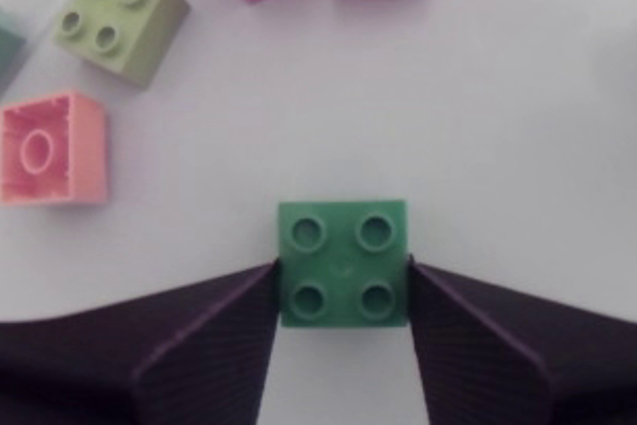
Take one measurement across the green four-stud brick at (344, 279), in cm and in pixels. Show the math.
Real size ≈ 2.8 cm
Edge pixels: (344, 203), (344, 328)
Size in pixels = 328 - 203 = 125 px
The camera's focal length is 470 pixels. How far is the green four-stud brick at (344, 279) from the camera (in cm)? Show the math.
Distance from the camera = focal length * real size / size in pixels = 470 * 2.8 / 125 = 10.5 cm
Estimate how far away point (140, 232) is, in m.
0.14
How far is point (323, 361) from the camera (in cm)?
12.6
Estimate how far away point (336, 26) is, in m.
0.14
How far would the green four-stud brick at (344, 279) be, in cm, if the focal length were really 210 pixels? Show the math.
Distance from the camera = focal length * real size / size in pixels = 210 * 2.8 / 125 = 4.7 cm
